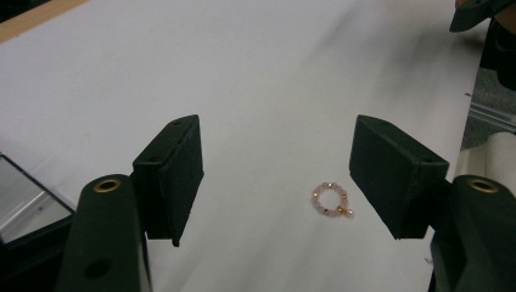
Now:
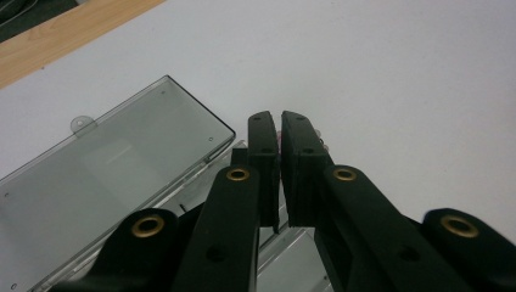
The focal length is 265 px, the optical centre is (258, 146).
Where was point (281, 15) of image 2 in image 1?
[103, 49]
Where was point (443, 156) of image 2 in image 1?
[247, 132]
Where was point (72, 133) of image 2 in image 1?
out of view
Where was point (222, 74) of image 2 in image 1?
[33, 110]
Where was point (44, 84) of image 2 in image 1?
out of view
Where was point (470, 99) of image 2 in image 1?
[270, 81]
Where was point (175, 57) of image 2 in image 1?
out of view
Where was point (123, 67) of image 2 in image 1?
out of view
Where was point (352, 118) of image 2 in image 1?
[162, 120]
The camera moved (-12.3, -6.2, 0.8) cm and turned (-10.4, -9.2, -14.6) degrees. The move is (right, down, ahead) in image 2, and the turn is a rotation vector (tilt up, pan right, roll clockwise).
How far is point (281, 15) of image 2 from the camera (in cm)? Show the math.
Match in image 1: (103, 49)
Lens distortion: small
With the camera's turn undone = (103, 49) rotated by (10.4, 9.2, 14.6) degrees = (179, -33)
Shift in x = 179 - 281 = -102 px
Pixels from centre = 179 - 258 = -79 px
Depth = (focal length · move right - pixels from centre · move ahead) / shift = (265 · (-12.3) - (-79) · 0.8) / (-102) = (-3259.5 - (-63.2)) / (-102) = -3196.3 / (-102) = 31.3 cm
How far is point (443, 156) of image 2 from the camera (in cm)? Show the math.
Match in image 1: (247, 132)
Lens distortion: small
With the camera's turn undone = (247, 132) rotated by (10.4, 9.2, 14.6) degrees = (300, 86)
Shift in x = 300 - 443 = -143 px
Pixels from centre = 300 - 258 = 42 px
Depth = (focal length · move right - pixels from centre · move ahead) / shift = (265 · (-12.3) - 42 · 0.8) / (-143) = (-3259.5 - 33.6) / (-143) = -3293.1 / (-143) = 23.0 cm
